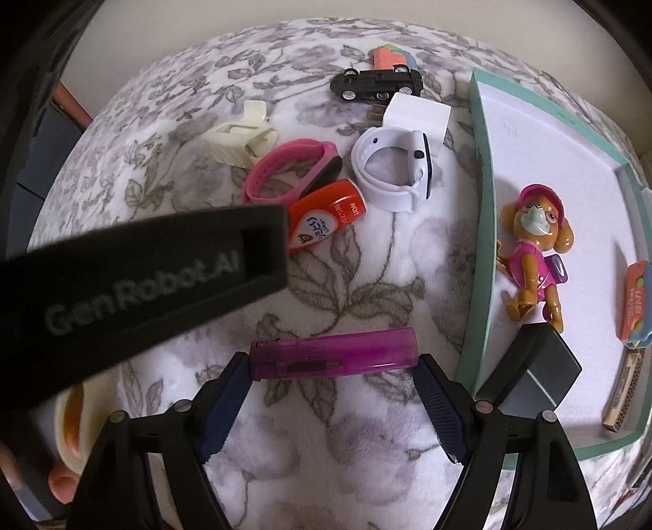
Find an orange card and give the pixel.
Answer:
[635,301]

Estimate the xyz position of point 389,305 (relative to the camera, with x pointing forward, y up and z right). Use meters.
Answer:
(0.131, -0.010, 0.032)

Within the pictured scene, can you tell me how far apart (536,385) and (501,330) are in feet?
0.134

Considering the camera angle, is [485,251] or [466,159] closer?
[485,251]

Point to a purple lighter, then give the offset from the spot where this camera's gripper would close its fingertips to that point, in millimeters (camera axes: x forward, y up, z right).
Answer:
[334,354], offset (-20, 7, 1)

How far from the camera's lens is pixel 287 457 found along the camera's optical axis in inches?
4.69

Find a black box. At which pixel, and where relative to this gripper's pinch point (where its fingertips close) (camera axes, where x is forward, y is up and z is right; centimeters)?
(537, 371), offset (-4.6, -0.3, 9.7)

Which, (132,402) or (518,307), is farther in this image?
(132,402)

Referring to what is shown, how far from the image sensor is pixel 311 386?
12.8cm

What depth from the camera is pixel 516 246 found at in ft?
0.352

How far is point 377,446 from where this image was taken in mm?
115

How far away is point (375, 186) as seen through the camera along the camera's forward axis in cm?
13.0

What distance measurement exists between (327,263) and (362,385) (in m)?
0.069

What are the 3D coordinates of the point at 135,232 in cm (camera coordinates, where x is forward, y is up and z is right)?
(2.9, 0.8, -2.9)

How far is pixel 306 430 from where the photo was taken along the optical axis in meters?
0.122

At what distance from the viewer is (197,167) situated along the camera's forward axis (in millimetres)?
177

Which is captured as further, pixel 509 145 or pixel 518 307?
pixel 509 145

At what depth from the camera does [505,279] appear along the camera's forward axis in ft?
0.399

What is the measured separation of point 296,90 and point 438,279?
0.699 ft
